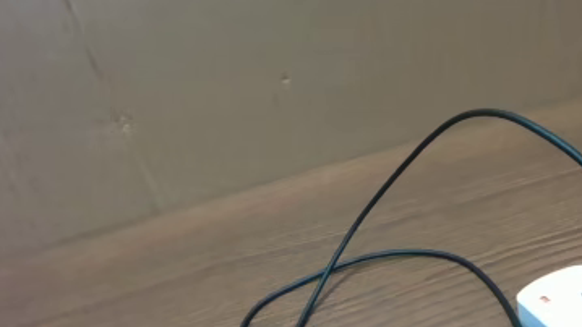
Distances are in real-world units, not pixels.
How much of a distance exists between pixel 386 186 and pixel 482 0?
238 mm

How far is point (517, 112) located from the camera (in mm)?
615

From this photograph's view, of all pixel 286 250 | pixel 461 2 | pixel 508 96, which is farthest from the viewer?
pixel 508 96

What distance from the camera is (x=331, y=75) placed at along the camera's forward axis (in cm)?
60.0

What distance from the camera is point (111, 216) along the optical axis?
659 mm

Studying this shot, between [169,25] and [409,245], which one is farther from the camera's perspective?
[169,25]

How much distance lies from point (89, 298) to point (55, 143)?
0.19 metres

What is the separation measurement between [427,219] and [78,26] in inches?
16.23

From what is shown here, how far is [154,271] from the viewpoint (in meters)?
0.55

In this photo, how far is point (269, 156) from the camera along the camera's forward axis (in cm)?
63.5

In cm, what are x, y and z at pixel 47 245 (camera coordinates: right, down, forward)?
(-29.6, 10.1, 67.2)

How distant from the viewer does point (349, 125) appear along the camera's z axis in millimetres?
623

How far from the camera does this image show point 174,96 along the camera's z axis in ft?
1.99

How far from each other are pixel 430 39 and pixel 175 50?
28.3 centimetres

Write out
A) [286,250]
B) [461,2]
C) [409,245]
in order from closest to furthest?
1. [409,245]
2. [286,250]
3. [461,2]

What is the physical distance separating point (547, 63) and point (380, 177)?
246 mm

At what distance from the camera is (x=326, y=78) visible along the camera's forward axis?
23.70 inches

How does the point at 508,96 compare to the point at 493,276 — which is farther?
the point at 508,96

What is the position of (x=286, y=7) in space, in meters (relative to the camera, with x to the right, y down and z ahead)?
(-0.004, -0.168, 0.573)

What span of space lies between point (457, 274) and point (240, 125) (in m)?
0.32

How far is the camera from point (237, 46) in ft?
1.93

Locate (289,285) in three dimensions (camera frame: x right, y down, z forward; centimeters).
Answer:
(0.0, 10.2, 44.0)

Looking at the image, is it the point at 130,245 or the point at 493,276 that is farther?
the point at 130,245
